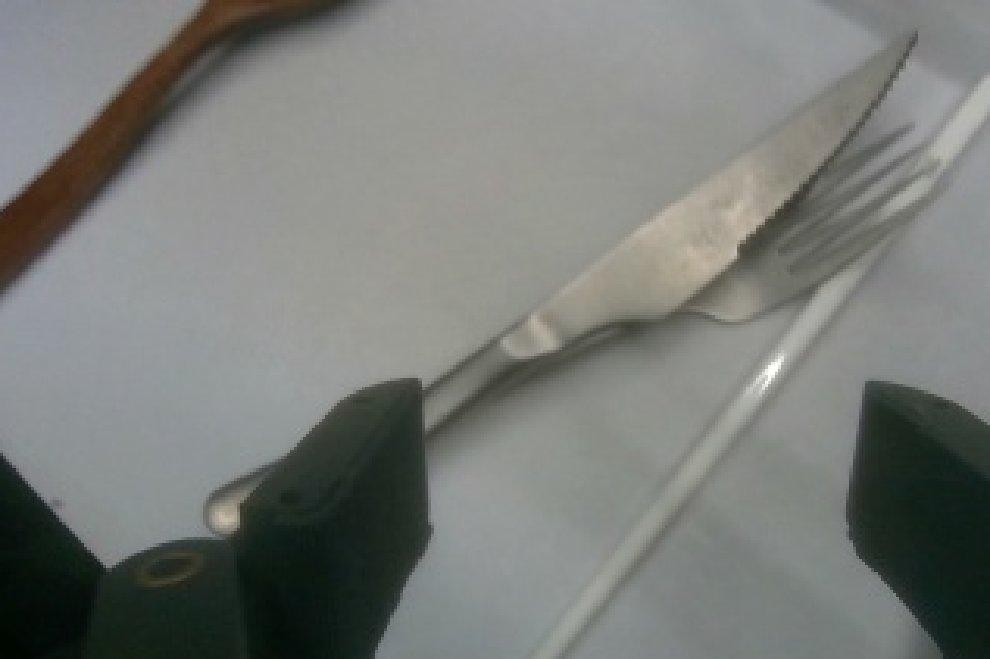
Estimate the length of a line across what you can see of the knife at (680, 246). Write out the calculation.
Physical size: about 2.0 cm
Edges: (658, 217), (707, 282)
Size in pixels = sqrt((707 - 658)^2 + (282 - 217)^2) = 81 px
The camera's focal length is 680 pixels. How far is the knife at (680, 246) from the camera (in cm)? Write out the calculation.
Depth = focal length * physical size / size in pixels = 680 * 2.0 / 81 = 16.8 cm
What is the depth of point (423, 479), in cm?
9.5
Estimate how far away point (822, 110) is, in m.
0.17
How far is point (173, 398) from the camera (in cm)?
17.7
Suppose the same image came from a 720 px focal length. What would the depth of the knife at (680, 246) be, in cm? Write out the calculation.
Depth = focal length * physical size / size in pixels = 720 * 2.0 / 81 = 17.8 cm
